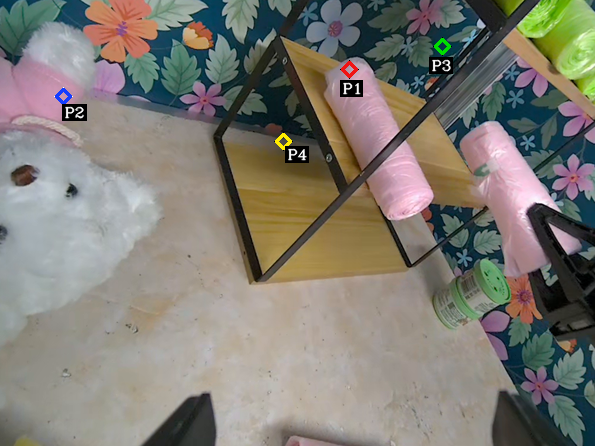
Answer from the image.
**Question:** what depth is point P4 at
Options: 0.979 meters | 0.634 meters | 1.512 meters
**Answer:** 0.634 meters

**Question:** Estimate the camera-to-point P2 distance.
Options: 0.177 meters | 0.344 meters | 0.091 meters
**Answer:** 0.344 meters

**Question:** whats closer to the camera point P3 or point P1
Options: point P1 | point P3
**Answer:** point P1

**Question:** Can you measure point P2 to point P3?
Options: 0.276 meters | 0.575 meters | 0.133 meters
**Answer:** 0.575 meters

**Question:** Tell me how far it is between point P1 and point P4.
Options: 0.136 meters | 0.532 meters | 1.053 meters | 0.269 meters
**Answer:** 0.269 meters

